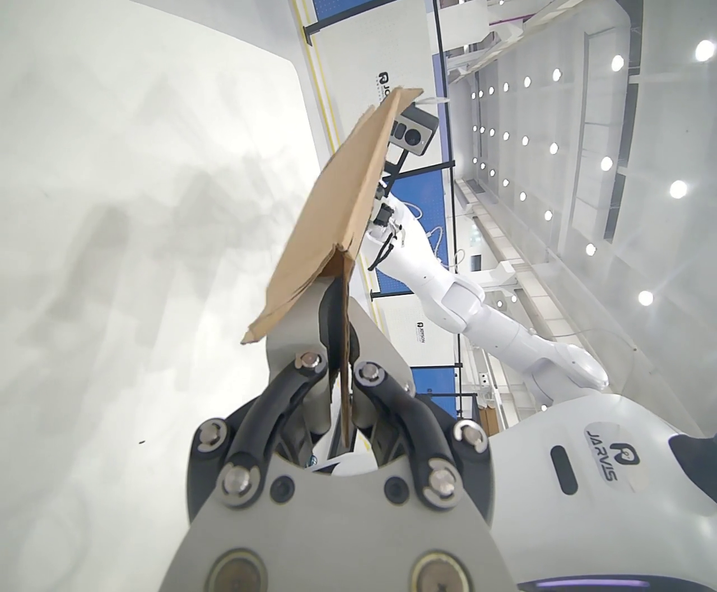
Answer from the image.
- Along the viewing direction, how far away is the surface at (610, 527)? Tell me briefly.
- From where the picture was taken, the surface at (610, 527) is about 27.9 centimeters away.
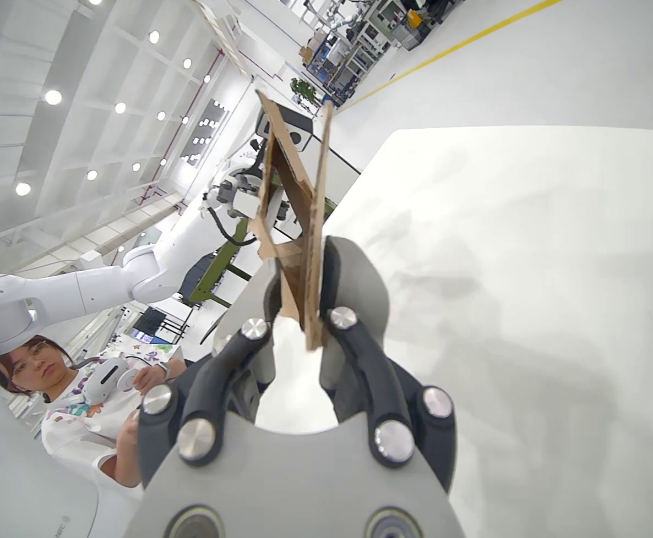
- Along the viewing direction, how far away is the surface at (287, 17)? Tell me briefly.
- From where the picture was taken, the surface at (287, 17) is about 362.8 centimeters away.
